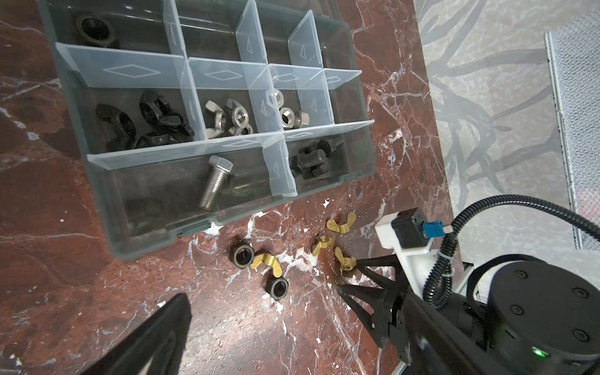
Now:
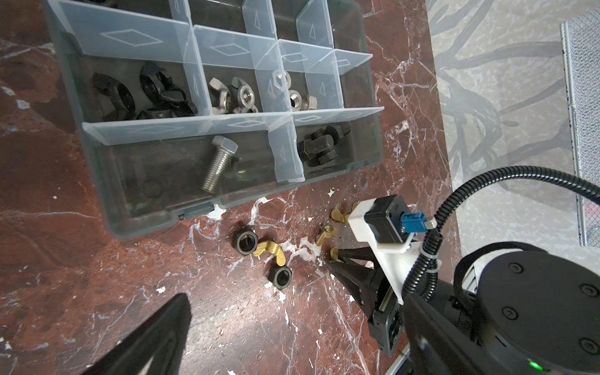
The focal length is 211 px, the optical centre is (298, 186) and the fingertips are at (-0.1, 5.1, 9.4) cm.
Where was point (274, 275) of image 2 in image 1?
[271, 287]
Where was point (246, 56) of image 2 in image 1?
[239, 79]
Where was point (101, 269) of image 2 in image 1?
[105, 287]
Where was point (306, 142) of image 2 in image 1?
[299, 157]
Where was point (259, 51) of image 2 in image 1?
[251, 74]
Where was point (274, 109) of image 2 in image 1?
[267, 128]
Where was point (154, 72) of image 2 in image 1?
[153, 99]
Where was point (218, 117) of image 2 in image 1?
[213, 140]
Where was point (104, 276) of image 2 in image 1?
[108, 293]
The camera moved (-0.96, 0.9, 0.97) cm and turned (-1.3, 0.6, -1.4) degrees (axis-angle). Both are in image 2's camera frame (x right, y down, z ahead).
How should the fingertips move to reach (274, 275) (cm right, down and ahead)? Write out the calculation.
In image 1: (271, 287)
Lens distortion: small
Without the rotation = (271, 287) rotated by (1.3, -0.6, 1.4) degrees = (267, 281)
Disparity in x = 267 - 274 = -7 px, too small to triangulate
Estimated depth ≈ 23.3 cm
Right of the camera ≈ -2.6 cm
Down from the camera ≈ 9.2 cm
Offset = (right, down, depth) - fingertips = (-2.6, 9.2, 23.3) - (-0.1, 5.1, 9.4) = (-2.5, 4.1, 13.9) cm
Between the fingers? no
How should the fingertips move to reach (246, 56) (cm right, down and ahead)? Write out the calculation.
In image 1: (239, 79)
Lens distortion: small
Without the rotation = (239, 79) rotated by (1.3, -0.6, 1.4) degrees = (239, 71)
Disparity in y = 71 - 56 = 15 px
Pixels from centre = 71 - 186 = -115 px
Depth = (focal length × move down - pixels from centre × move ahead) / disparity = (211 × 0.9 - (-115) × 0.97) / 15 = (189.9 - (-111.55)) / 15 = 301.45 / 15 = 20.1 cm
Right of the camera ≈ -5.0 cm
Down from the camera ≈ -11.6 cm
Offset = (right, down, depth) - fingertips = (-5.0, -11.6, 20.1) - (-0.1, 5.1, 9.4) = (-4.9, -16.7, 10.7) cm
Between the fingers? no
